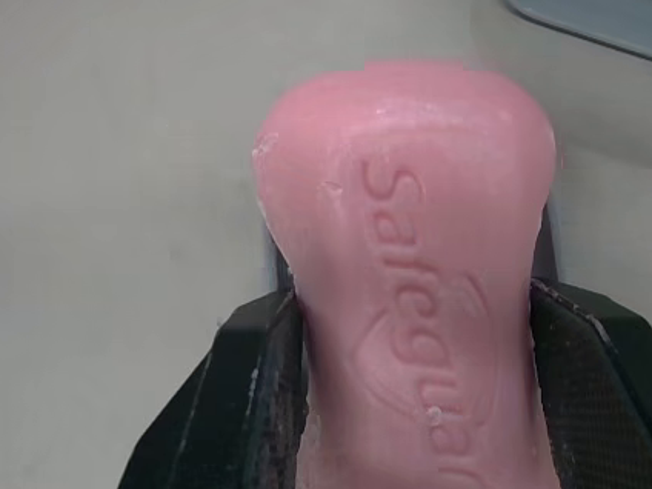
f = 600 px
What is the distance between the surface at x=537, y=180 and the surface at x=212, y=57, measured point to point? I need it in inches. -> ~3.1 inches
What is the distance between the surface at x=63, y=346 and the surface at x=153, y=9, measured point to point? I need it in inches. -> ~2.9 inches
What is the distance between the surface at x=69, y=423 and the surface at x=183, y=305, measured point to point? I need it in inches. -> ~1.2 inches
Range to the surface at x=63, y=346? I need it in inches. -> ~4.6 inches
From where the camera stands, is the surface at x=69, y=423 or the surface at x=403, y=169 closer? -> The surface at x=403, y=169
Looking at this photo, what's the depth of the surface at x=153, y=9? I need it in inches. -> ~5.3 inches
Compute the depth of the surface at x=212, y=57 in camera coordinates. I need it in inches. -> ~5.2 inches
